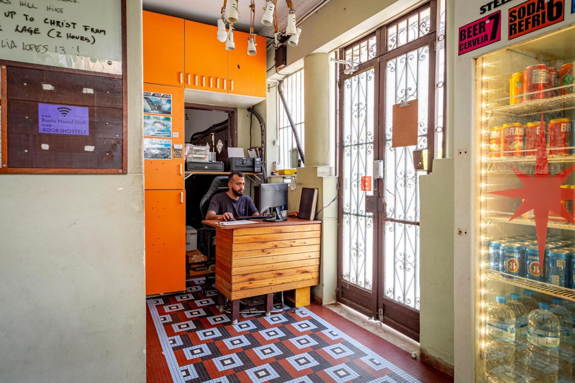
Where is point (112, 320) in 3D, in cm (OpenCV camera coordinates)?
(-93, 68, 177)

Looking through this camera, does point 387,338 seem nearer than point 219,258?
Yes

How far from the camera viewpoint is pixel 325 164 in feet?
12.4

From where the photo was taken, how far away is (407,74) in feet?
9.51

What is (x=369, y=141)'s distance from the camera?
10.9 ft

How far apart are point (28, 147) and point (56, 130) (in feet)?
0.46

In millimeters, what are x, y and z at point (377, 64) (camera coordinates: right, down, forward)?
(856, -1206, 3182)

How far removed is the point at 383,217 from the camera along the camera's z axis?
313 cm

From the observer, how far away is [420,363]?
249 cm

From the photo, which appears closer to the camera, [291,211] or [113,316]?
[113,316]

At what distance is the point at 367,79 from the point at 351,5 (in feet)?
2.31

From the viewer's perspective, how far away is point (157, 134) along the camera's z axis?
12.8 feet

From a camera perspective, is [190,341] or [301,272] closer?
[190,341]

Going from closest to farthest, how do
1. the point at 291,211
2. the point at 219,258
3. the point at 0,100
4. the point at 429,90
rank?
the point at 0,100 → the point at 429,90 → the point at 219,258 → the point at 291,211

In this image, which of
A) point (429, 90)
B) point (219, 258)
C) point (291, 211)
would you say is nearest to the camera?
point (429, 90)

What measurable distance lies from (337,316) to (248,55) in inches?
136

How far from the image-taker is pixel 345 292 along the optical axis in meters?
3.65

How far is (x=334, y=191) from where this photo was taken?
147 inches

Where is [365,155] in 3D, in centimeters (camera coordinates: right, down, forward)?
(78, -36, 338)

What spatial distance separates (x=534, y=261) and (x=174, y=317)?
3.05 metres

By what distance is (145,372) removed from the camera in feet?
6.49

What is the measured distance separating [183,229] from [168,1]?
8.87ft

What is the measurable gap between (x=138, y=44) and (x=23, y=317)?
1495 millimetres
